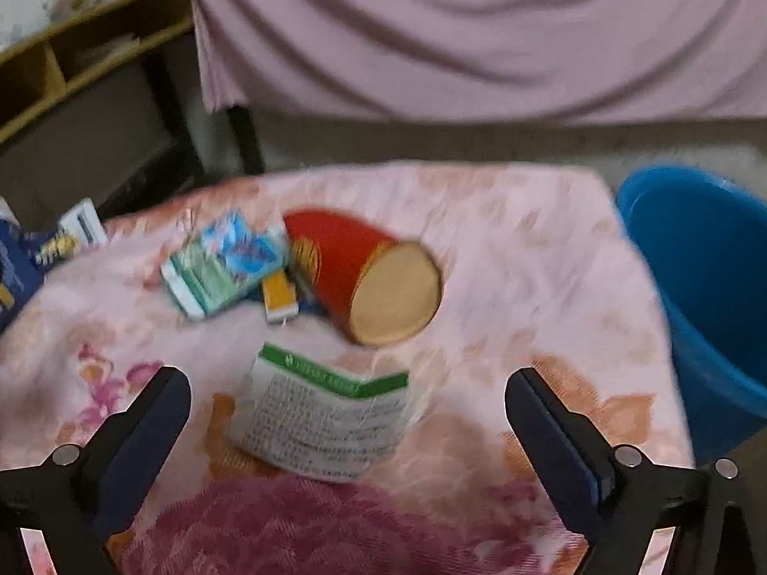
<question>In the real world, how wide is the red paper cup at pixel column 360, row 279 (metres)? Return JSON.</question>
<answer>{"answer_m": 0.05}</answer>
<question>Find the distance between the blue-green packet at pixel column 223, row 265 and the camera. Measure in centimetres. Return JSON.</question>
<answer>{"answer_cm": 21}</answer>
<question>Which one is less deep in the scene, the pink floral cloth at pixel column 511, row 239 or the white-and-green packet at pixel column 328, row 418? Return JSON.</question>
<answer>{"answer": "white-and-green packet"}</answer>
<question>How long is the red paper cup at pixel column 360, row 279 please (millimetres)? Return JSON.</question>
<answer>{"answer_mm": 73}</answer>
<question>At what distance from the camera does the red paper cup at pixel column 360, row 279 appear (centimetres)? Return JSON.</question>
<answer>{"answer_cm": 17}</answer>
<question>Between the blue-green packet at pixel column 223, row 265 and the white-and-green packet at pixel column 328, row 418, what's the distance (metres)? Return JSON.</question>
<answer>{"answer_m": 0.11}</answer>
